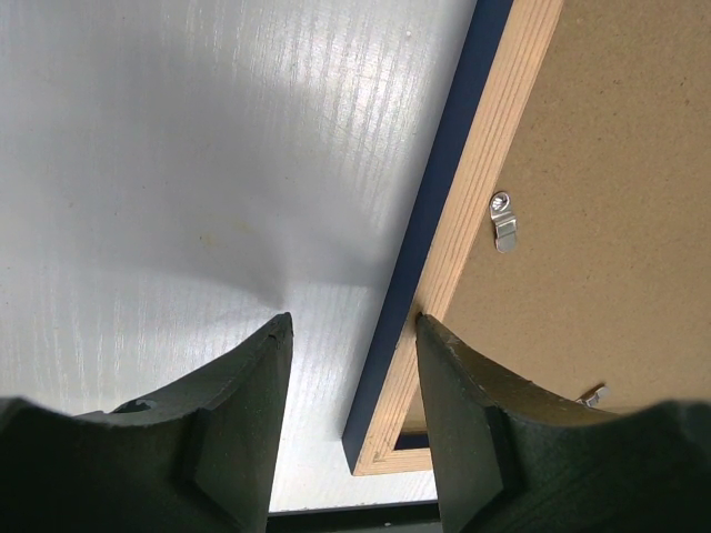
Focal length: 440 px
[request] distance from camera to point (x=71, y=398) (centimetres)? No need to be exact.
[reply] 15 centimetres
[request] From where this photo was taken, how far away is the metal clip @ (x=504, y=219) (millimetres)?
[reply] 147 millimetres
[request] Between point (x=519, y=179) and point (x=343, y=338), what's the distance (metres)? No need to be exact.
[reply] 0.08 metres
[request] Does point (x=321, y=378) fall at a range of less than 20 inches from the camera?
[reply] Yes
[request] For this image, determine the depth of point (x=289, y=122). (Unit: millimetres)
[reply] 119 millimetres
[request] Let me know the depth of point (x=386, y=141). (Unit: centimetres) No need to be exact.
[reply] 13 centimetres
